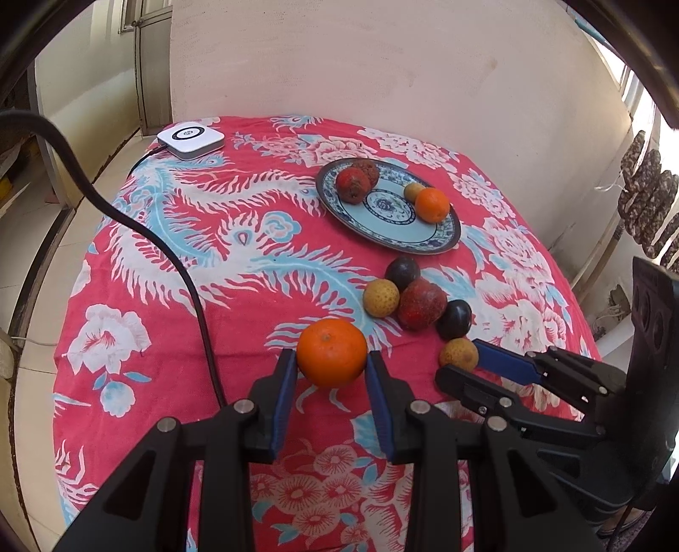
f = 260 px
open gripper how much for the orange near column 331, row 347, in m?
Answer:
0.032 meters.
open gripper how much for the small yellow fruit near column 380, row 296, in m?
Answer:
0.023 meters.
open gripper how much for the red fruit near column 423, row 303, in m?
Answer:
0.033 meters.
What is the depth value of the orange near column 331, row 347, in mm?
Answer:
111 millimeters.
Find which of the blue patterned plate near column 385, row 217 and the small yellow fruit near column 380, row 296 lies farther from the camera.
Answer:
The blue patterned plate.
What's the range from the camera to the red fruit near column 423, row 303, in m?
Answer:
0.149 meters.
